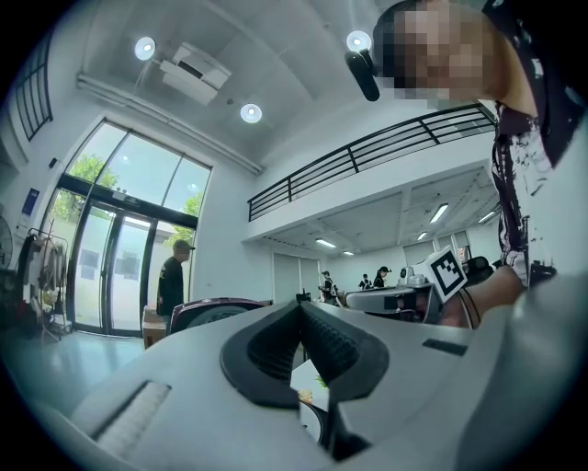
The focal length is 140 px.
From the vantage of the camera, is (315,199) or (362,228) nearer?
(315,199)

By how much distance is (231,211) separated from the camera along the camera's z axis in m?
3.710

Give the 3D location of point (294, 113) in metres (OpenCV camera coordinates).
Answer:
(-0.045, -3.702, 3.477)

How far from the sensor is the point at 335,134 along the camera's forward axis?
9.351 feet

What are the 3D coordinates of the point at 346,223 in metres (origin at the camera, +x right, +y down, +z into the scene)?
(1.349, -0.301, 3.560)

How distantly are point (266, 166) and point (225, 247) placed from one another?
2.841 meters

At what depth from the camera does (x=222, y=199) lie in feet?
11.665

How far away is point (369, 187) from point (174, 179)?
4347 mm

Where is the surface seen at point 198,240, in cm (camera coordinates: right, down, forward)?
(-224.9, 14.3, 285.1)

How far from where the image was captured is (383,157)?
210.6 centimetres

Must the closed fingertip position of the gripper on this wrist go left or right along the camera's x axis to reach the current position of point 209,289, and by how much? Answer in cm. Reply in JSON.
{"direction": "left", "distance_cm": 197.0}

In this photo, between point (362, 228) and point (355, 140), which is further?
point (362, 228)

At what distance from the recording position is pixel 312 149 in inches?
125.85

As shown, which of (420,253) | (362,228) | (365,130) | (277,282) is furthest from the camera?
(420,253)

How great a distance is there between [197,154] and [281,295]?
509.0 centimetres

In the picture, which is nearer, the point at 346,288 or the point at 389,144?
the point at 389,144

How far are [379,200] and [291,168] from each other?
2.315 meters

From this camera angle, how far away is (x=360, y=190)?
2069 millimetres

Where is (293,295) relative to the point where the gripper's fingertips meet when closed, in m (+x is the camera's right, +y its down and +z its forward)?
(-0.098, 2.268, 4.895)

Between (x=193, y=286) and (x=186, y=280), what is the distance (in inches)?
11.11

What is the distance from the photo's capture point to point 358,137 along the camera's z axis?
8.147 ft

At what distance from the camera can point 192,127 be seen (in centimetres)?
256.3

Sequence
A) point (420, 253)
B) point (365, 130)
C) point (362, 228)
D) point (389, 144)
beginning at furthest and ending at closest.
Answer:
point (420, 253) → point (362, 228) → point (365, 130) → point (389, 144)

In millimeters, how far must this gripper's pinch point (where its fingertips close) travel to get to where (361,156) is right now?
2987

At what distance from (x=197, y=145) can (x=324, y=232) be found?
4.325 m

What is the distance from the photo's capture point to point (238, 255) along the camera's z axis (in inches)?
140.62

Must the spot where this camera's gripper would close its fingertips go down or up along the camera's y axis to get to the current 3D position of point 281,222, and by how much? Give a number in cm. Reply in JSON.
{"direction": "up", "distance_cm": 32.0}
